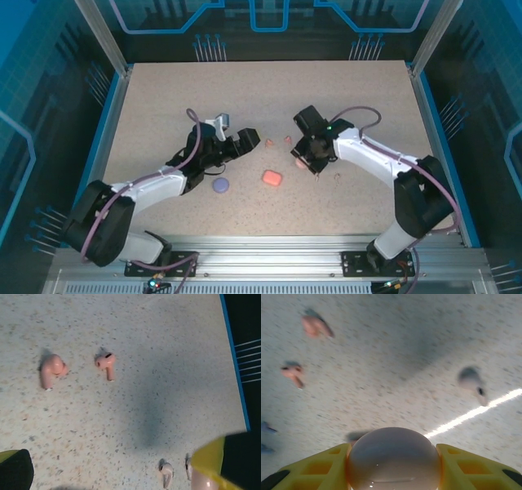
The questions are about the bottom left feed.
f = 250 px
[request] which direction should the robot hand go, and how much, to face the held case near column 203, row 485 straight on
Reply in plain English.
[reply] I'd say 4.6 centimetres to the right and 11.5 centimetres down.
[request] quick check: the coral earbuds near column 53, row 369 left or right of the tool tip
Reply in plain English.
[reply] Left, that's it.
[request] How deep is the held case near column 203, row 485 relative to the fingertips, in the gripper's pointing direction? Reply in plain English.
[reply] Something like 8.4 centimetres.
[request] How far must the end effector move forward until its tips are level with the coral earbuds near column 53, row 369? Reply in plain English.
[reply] Approximately 12.6 centimetres.
